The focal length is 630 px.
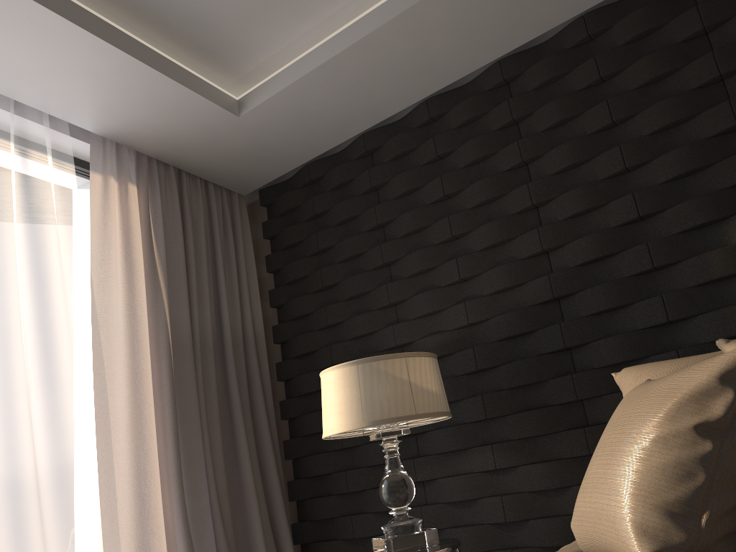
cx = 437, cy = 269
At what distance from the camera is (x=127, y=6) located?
7.80 ft

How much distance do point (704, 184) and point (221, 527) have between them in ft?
7.88

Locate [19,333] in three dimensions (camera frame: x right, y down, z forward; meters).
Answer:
(-1.51, 0.23, 2.28)

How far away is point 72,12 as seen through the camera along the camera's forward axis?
218cm

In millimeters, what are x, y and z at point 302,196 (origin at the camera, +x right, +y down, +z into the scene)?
(-727, -395, 3415)

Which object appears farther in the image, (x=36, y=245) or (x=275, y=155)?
(x=275, y=155)

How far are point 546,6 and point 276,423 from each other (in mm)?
2429

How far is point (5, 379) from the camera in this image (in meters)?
2.22

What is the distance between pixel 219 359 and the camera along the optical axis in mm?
3161

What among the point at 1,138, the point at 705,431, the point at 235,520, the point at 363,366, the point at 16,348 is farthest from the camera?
the point at 235,520

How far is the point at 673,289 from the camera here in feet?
7.42

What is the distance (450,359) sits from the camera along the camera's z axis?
2742 mm

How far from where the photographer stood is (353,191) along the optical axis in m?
3.22

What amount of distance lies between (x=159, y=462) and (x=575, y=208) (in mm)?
2014

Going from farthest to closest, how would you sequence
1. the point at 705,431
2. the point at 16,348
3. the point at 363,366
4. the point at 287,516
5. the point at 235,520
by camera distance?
the point at 287,516
the point at 235,520
the point at 16,348
the point at 363,366
the point at 705,431

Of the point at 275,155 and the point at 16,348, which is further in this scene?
the point at 275,155

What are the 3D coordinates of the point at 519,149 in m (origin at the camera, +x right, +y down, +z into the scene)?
(0.34, -0.50, 2.66)

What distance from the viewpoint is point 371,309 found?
3.03 meters

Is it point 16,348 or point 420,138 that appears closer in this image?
point 16,348

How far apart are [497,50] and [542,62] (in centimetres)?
21

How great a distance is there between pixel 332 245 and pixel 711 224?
1.81m

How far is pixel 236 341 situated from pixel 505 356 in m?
1.47

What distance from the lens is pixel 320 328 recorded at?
10.4 feet
